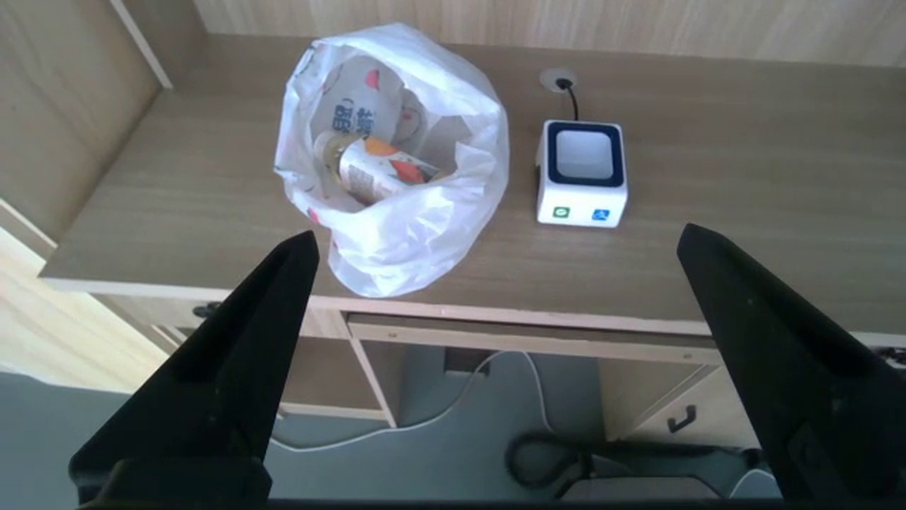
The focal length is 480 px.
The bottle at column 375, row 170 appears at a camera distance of 52.2 centimeters.
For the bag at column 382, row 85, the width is 25.8 centimeters.
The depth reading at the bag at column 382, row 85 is 60.8 centimeters.
